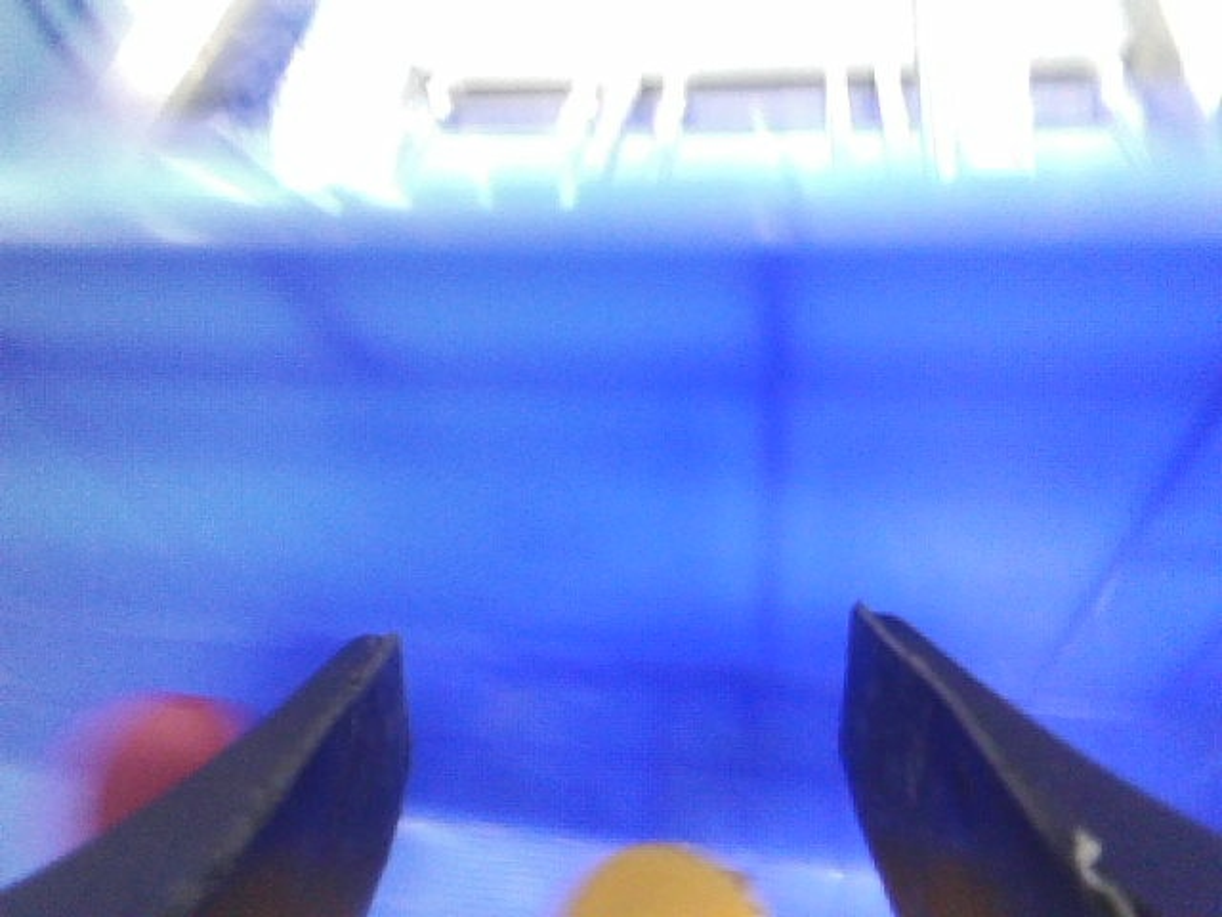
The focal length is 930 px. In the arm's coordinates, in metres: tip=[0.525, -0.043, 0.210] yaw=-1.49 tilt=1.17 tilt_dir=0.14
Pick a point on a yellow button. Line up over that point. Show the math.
Yellow button: pixel (659, 885)
Spot straight below the gripper: (679, 897)
Offset right in the image ~ -0.003 m
Offset up in the image ~ 0.002 m
Image right, in the arm's axes = (cos(yaw), sin(yaw)) = (cos(-1.49), sin(-1.49)) = (0.081, -0.997)
Image up, in the arm's axes = (-sin(yaw), cos(yaw)) = (0.997, 0.081)
Move = offset right * image right + offset up * image up = -0.003 * (0.081, -0.997) + 0.002 * (0.997, 0.081) = (0.002, 0.003) m
Target = tip + move = (0.525, -0.043) + (0.002, 0.003) = (0.527, -0.040) m
Distance to move = sqrt(0.002**2 + 0.003**2) = 0.004 m
Lined up to begin with (within 0.02 m)? 0.004 < 0.02, so yes
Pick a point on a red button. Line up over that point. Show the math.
Red button: pixel (144, 755)
Spot straight below the gripper: (679, 897)
Offset right in the image ~ -0.106 m
Offset up in the image ~ 0.035 m
Image right, in the arm's axes = (cos(yaw), sin(yaw)) = (cos(-1.49), sin(-1.49)) = (0.081, -0.997)
Image up, in the arm's axes = (-sin(yaw), cos(yaw)) = (0.997, 0.081)
Move = offset right * image right + offset up * image up = -0.106 * (0.081, -0.997) + 0.035 * (0.997, 0.081) = (0.026, 0.109) m
Target = tip + move = (0.525, -0.043) + (0.026, 0.109) = (0.551, 0.066) m
Distance to move = sqrt(0.026**2 + 0.109**2) = 0.112 m
Lined up to begin with (within 0.02 m)? 0.112 >= 0.02, so no
